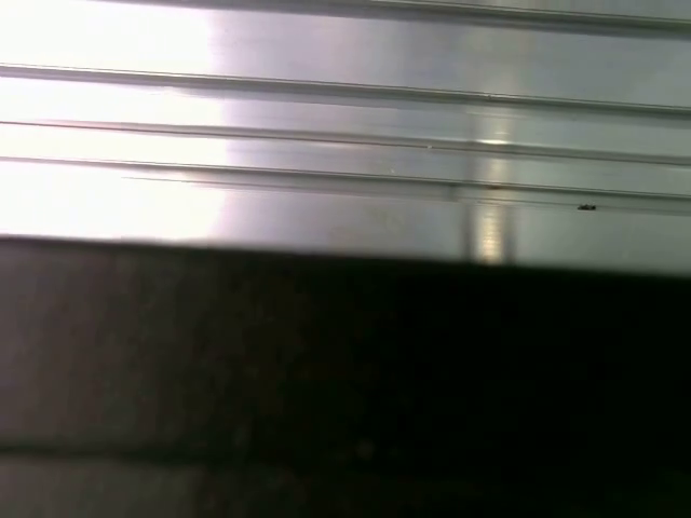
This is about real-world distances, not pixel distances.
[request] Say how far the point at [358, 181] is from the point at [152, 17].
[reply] 11.8 centimetres
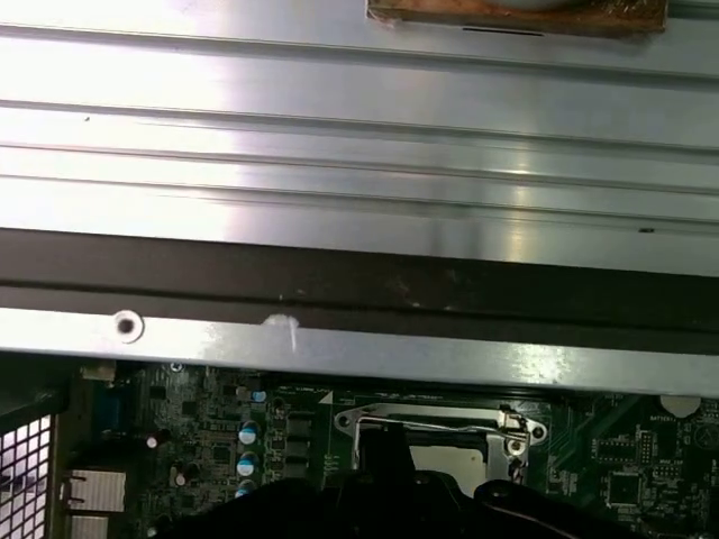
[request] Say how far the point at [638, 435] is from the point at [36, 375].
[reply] 25.8 centimetres
